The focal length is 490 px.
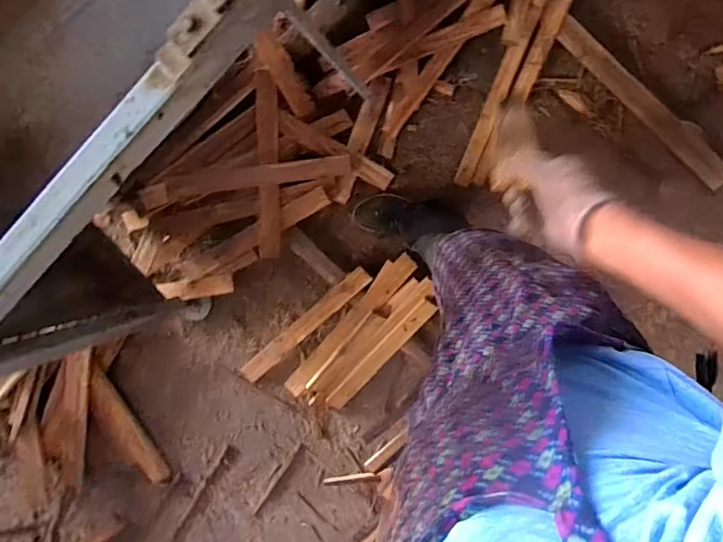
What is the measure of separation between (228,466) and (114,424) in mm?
378

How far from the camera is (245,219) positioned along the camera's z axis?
1.400 meters

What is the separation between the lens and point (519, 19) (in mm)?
1125

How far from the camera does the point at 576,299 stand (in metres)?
0.489

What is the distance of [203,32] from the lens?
59.4cm

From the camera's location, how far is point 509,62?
116.3cm

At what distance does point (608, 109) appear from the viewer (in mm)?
1185

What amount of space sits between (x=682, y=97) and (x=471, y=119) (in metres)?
0.533

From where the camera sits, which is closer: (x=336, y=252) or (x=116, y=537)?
(x=336, y=252)

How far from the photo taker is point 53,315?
1.221 meters

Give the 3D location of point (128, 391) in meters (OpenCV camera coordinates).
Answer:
(-0.709, 0.372, 1.617)

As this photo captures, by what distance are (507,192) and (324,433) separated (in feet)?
3.760

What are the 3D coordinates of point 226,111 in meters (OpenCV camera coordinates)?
(-0.348, -0.422, 1.331)

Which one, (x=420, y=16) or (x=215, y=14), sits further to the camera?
(x=420, y=16)

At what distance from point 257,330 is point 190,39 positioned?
1.015 metres

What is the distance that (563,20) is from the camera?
1134 mm

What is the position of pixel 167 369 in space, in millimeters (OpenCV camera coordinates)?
(-585, 302, 1589)

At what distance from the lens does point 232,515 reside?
5.344 ft

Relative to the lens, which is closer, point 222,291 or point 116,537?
point 222,291

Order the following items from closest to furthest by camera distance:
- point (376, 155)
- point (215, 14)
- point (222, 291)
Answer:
point (215, 14), point (376, 155), point (222, 291)

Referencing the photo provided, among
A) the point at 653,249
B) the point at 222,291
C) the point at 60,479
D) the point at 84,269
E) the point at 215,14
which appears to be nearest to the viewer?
the point at 653,249

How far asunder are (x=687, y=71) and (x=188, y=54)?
116.4cm

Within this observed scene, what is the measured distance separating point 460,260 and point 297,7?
84.9cm
